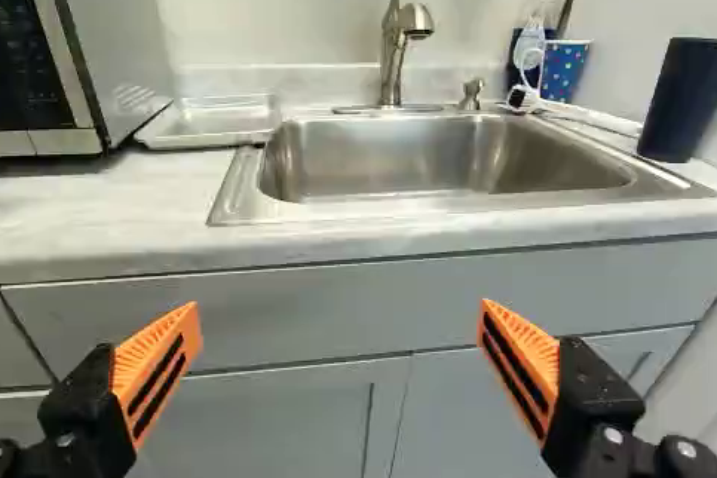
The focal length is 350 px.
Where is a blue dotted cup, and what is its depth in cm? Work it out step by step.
Location: (563, 69)
Endpoints: (542, 66), (582, 72)
Span in the image = sqrt((582 - 542)^2 + (72 - 66)^2) = 40 px
True span: about 8.1 cm
Depth = focal length * true span / span in the image = 350 * 8.1 / 40 = 70.9 cm
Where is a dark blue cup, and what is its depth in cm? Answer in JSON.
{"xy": [692, 100], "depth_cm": 48.1}
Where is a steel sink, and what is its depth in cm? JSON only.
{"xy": [441, 165], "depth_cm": 83.3}
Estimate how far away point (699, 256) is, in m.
0.450
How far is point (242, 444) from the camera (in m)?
0.546
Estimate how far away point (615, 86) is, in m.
0.685
